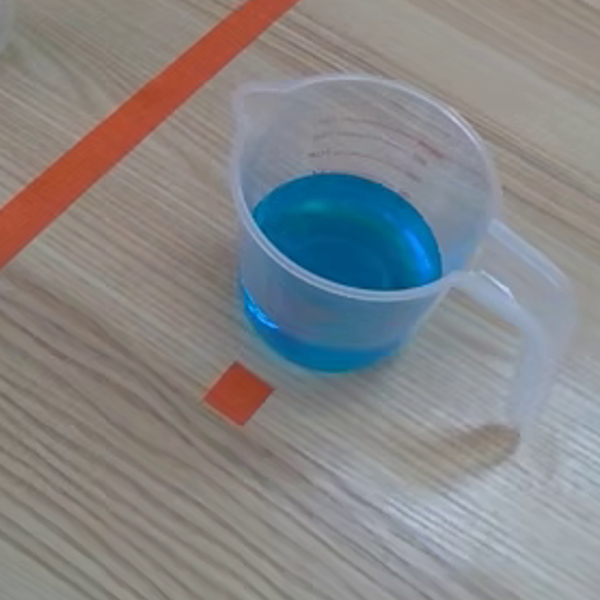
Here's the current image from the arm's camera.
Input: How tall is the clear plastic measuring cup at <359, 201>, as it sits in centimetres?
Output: 8.8 centimeters
